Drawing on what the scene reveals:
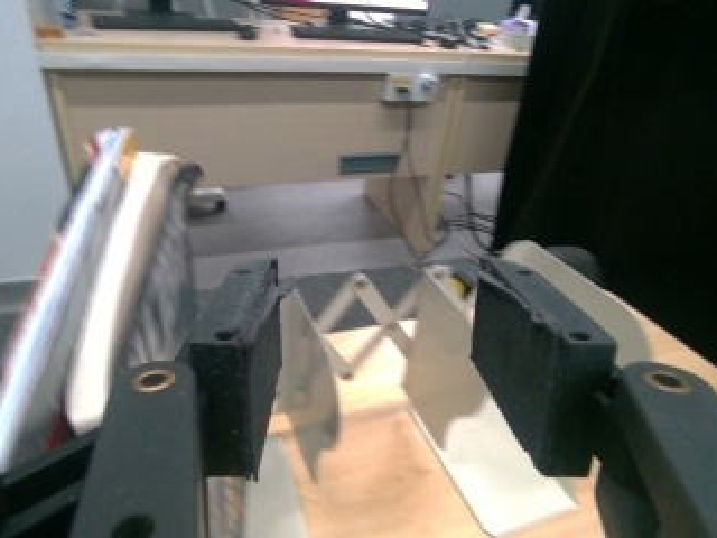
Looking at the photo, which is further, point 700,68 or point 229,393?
point 700,68

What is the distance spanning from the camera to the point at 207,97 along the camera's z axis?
1.350 metres

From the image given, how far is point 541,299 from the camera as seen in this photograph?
83 millimetres

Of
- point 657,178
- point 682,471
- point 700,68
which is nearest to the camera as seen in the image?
point 682,471

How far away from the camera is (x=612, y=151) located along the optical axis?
1.505m

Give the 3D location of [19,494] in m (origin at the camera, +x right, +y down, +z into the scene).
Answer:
(-0.044, 0.029, 0.059)

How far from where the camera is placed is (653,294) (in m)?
1.482

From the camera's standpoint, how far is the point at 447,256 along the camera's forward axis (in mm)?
1976

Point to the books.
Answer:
(104, 303)

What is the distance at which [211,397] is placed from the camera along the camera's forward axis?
0.075m

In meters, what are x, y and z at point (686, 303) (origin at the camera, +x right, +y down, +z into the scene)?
(0.892, 0.095, 1.374)

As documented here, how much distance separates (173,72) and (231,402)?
1410 millimetres

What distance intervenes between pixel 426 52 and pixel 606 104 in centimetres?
54.9

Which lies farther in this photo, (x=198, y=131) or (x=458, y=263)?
(x=458, y=263)

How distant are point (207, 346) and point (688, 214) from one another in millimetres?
1573

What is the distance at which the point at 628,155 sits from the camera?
4.916 feet

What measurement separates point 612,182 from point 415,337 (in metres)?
1.387

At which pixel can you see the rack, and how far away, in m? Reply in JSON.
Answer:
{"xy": [447, 379], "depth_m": 0.384}

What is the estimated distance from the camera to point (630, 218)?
5.041 feet
